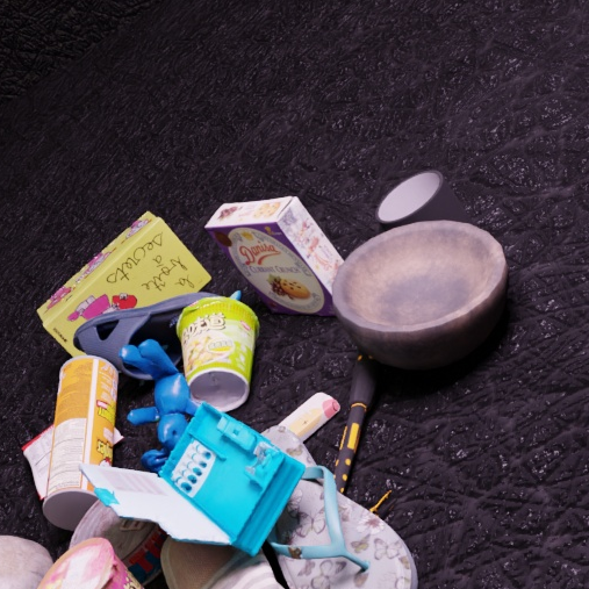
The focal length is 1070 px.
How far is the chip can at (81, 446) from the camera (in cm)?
127.4
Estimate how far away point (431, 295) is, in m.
0.976
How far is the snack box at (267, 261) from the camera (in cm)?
121.5
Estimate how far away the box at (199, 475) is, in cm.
99.3
